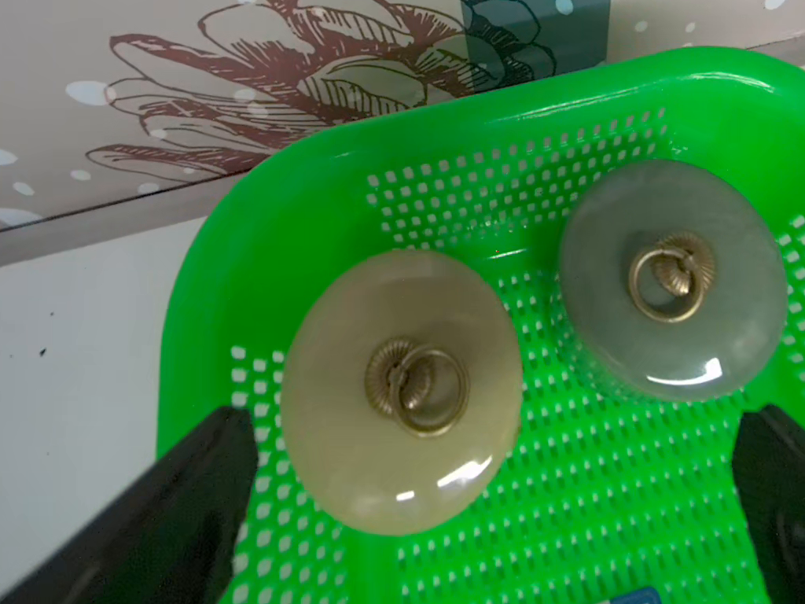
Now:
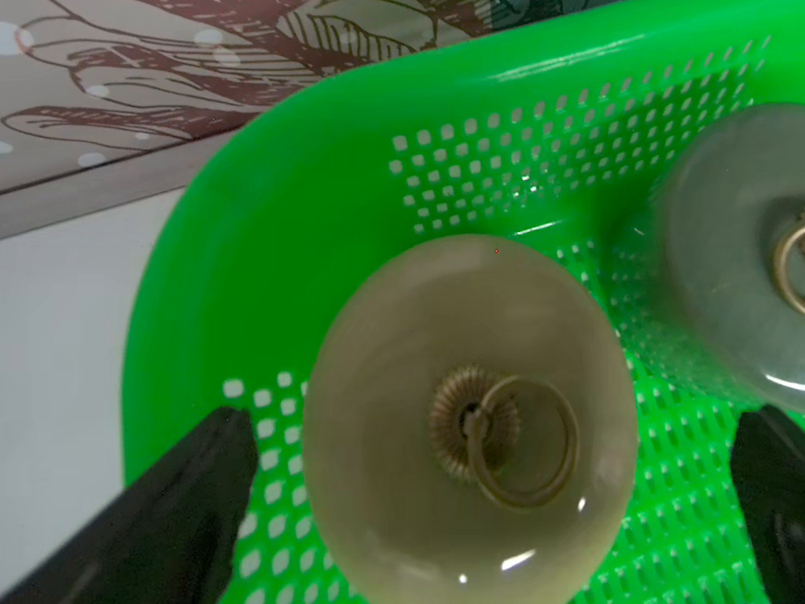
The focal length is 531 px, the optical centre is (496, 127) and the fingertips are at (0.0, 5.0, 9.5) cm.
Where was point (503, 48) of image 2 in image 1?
[449, 112]
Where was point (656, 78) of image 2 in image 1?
[572, 137]
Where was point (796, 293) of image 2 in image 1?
[643, 300]
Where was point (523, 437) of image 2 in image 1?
[432, 389]
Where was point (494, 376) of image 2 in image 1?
[413, 345]
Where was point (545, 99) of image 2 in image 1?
[483, 150]
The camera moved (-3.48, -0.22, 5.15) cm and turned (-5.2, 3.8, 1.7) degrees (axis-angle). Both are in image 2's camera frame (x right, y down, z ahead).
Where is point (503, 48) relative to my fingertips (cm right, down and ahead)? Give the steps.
In image 1: (449, 112)
Lens distortion: small
With the camera's turn undone = (449, 112) rotated by (5.2, -3.8, -1.7) degrees = (412, 65)
Parallax in x = 412 − 503 = -91 px
Pixels from centre = 412 − 496 = -84 px
Depth = (focal length × move right − pixels from centre × move ahead) ÷ parallax = (531 × (-3.48) − (-84) × 5.15) ÷ (-91) = (-1847.88 − (-432.6)) ÷ (-91) = -1415.28 ÷ (-91) = 15.6 cm
Right of the camera = (x − centre x) × depth ÷ focal length = (503 − 496) × 15.6 ÷ 531 = 0.2 cm
Down from the camera = (y − centre y) × depth ÷ focal length = (48 − 127) × 15.6 ÷ 531 = -2.3 cm
Offset = (right, down, depth) − fingertips = (0.2, -2.3, 15.6) − (0.0, 5.0, 9.5) = (0.2, -7.3, 6.1) cm
Would closing now pinch that exact spot? no
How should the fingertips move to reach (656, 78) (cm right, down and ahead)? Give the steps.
In image 1: (572, 137)
Lens distortion: small
With the camera's turn undone = (572, 137) rotated by (5.2, -3.8, -1.7) degrees = (536, 87)
Parallax in x = 536 − 656 = -120 px
Pixels from centre = 536 − 496 = 40 px
Depth = (focal length × move right − pixels from centre × move ahead) ÷ parallax = (531 × (-3.48) − 40 × 5.15) ÷ (-120) = (-1847.88 − 206) ÷ (-120) = -2053.88 ÷ (-120) = 17.1 cm
Right of the camera = (x − centre x) × depth ÷ focal length = (656 − 496) × 17.1 ÷ 531 = 5.2 cm
Down from the camera = (y − centre y) × depth ÷ focal length = (78 − 127) × 17.1 ÷ 531 = -1.6 cm
Offset = (right, down, depth) − fingertips = (5.2, -1.6, 17.1) − (0.0, 5.0, 9.5) = (5.2, -6.6, 7.6) cm
Would closing now pinch that exact spot? no
